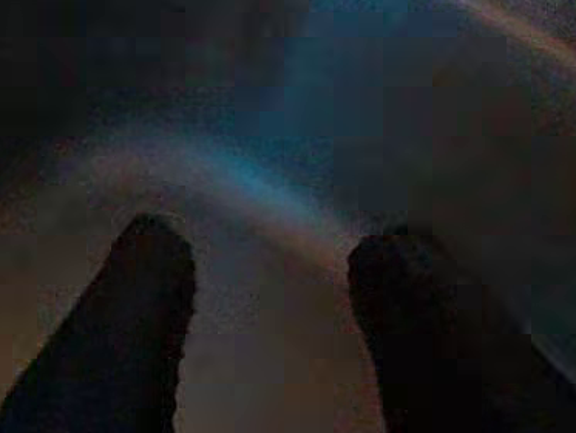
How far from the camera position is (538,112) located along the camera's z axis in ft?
0.98

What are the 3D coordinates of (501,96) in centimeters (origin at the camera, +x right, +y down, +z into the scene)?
(10.1, -5.7, 30.1)

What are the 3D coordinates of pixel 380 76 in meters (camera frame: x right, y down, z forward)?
(0.046, -0.070, 0.313)

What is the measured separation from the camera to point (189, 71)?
1.057ft

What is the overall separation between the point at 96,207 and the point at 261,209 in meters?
0.09

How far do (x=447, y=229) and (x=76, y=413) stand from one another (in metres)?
0.30

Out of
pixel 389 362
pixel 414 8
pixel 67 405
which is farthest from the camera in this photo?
pixel 414 8

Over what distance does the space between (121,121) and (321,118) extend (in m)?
0.11

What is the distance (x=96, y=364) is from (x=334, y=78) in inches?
10.77

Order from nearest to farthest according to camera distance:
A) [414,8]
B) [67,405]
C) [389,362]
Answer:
[67,405] → [389,362] → [414,8]

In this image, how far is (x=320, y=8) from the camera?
30.2 centimetres

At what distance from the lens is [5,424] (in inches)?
2.36

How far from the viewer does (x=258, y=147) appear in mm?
349

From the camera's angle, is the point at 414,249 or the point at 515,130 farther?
the point at 515,130

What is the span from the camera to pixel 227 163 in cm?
35.3

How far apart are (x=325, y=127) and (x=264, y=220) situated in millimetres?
64

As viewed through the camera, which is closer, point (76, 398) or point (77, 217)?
point (76, 398)

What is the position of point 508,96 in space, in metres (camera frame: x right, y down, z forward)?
(0.104, -0.057, 0.300)

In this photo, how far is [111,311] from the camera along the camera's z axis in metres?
0.07

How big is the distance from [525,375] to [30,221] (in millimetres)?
275

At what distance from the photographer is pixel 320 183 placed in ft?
1.15

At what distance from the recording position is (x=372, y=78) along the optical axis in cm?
31.4

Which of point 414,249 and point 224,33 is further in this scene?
point 224,33
